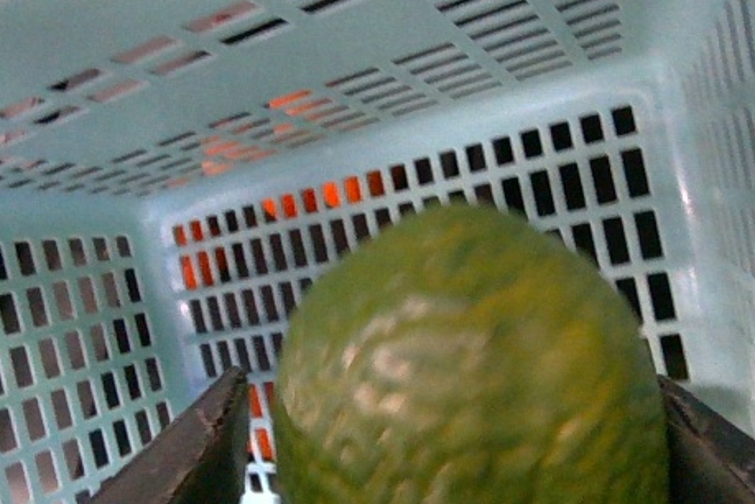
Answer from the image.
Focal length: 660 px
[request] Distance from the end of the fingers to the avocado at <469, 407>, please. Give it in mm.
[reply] 29 millimeters.
